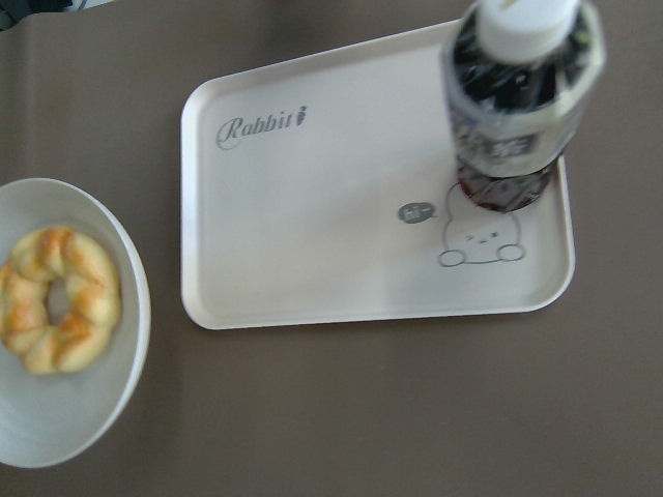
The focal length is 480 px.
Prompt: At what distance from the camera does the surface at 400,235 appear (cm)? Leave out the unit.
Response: 37.1

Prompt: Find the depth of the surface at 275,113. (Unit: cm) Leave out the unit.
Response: 41.7

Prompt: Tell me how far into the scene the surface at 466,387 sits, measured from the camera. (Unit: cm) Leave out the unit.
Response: 34.5

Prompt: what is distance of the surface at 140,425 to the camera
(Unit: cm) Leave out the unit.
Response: 43.3

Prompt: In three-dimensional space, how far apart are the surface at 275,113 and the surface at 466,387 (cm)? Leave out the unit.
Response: 27.2

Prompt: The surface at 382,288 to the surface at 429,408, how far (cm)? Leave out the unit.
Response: 9.4

